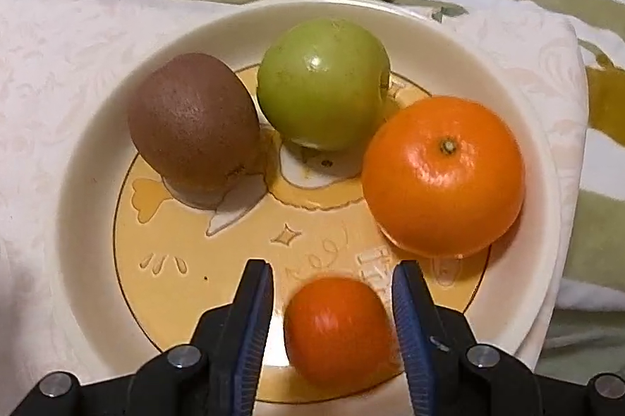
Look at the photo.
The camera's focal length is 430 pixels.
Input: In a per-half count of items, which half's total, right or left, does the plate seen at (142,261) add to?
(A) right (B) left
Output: B
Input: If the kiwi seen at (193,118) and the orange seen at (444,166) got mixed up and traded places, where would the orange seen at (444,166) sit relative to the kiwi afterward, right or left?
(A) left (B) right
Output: A
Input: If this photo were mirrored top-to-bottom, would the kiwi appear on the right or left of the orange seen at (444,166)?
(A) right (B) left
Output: B
